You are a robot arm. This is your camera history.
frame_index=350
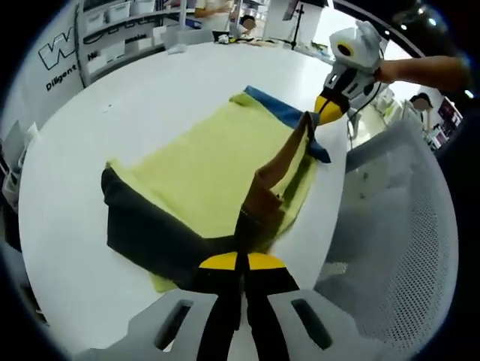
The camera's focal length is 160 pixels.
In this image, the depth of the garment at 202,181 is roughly 19 cm.
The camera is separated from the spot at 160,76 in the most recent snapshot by 42 cm.
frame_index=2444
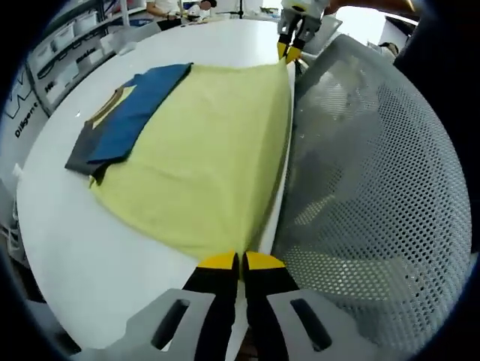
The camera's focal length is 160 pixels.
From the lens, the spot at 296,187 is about 17 cm away.
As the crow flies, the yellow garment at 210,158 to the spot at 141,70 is 45 cm.
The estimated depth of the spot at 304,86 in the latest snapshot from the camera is 29 cm.
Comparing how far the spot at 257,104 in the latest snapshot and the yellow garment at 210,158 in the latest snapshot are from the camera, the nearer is the yellow garment at 210,158 in the latest snapshot.
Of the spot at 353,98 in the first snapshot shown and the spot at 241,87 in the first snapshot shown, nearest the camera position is the spot at 353,98 in the first snapshot shown.
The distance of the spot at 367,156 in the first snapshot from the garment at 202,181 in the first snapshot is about 31 cm.
